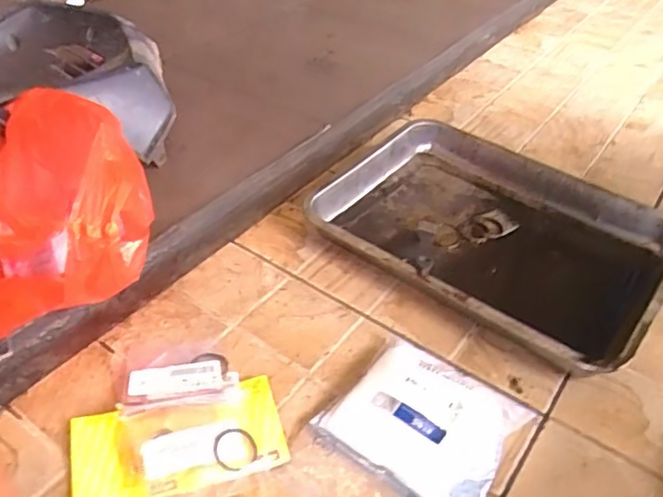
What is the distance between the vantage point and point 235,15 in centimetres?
126.4

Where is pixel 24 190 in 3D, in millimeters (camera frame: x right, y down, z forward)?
(-304, -58, 571)

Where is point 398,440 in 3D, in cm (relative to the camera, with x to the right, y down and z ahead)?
(5.7, 16.3, 50.3)

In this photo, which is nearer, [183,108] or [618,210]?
[618,210]

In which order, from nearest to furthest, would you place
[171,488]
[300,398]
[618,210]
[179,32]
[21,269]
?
1. [171,488]
2. [300,398]
3. [21,269]
4. [618,210]
5. [179,32]

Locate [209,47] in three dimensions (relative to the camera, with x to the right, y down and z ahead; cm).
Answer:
(-24.7, -40.7, 117.8)

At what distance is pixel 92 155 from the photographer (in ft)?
1.665

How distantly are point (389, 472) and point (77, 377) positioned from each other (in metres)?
0.310

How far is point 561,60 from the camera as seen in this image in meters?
1.181

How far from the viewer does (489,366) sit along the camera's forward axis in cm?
60.1

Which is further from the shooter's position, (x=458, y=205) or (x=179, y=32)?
(x=179, y=32)

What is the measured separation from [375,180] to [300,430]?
401 millimetres

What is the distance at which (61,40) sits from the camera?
93.4cm

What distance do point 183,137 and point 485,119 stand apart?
1.620 ft

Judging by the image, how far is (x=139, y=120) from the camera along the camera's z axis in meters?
0.779

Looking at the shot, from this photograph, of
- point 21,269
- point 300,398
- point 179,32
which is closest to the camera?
point 300,398

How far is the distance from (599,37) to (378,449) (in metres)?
1.137

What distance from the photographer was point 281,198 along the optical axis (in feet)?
2.606

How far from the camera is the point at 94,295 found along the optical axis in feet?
1.828

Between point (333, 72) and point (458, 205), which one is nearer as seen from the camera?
point (458, 205)

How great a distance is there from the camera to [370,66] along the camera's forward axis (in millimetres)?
1106

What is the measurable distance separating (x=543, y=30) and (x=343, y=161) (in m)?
0.697

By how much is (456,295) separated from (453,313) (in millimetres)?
44
